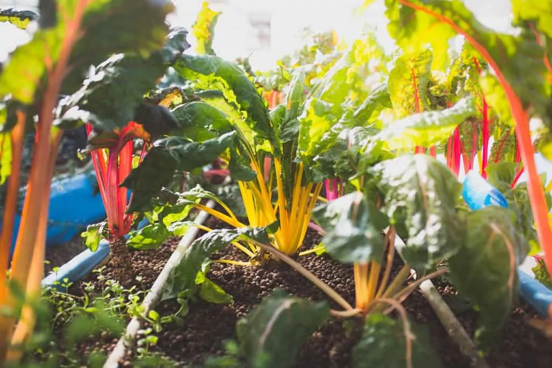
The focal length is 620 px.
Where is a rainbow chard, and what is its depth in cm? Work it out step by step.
Location: (112, 191)
Endpoints: (116, 130), (119, 281)
Apparent span = sqrt((119 - 116)^2 + (281 - 130)^2) = 151 px
True span ≈ 22.8 cm
Depth = focal length * true span / apparent span = 620 * 22.8 / 151 = 93.6 cm
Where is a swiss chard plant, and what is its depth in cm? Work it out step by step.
Location: (125, 141)
Endpoints: (119, 280), (170, 33)
Apparent span = sqrt((170 - 119)^2 + (280 - 33)^2) = 252 px
True span ≈ 32.8 cm
Depth = focal length * true span / apparent span = 620 * 32.8 / 252 = 80.7 cm
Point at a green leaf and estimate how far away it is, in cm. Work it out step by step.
Location: (489, 268)
Endpoints: (487, 346), (491, 206)
Apparent span = sqrt((491 - 487)^2 + (346 - 206)^2) = 140 px
True span ≈ 15.3 cm
Depth = focal length * true span / apparent span = 620 * 15.3 / 140 = 67.8 cm
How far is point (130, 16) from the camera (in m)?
0.688
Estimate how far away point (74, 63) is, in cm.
70.2
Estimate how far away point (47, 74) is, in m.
0.685
